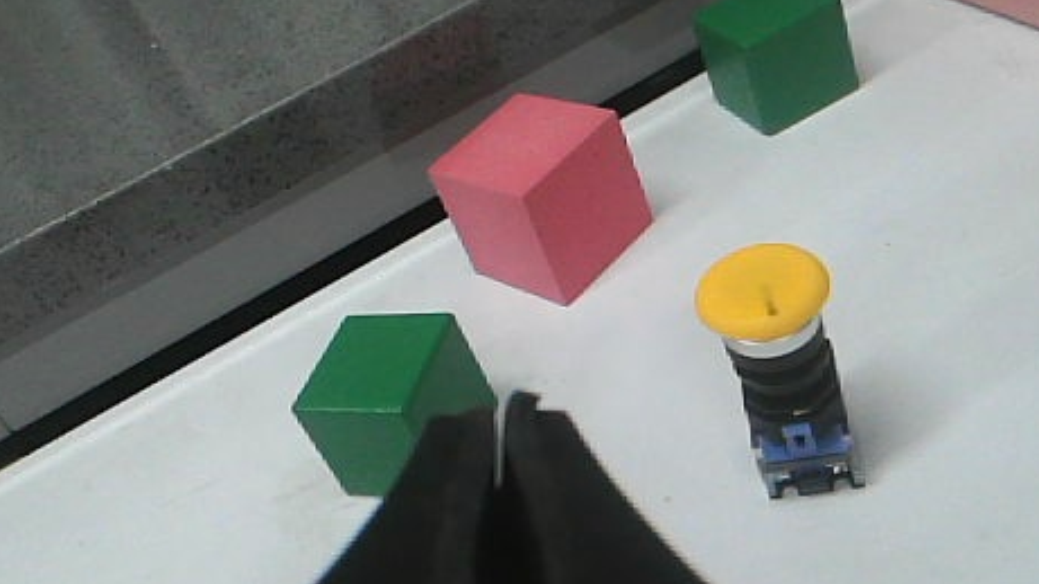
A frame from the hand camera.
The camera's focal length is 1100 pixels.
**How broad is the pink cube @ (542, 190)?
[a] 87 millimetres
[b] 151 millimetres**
a

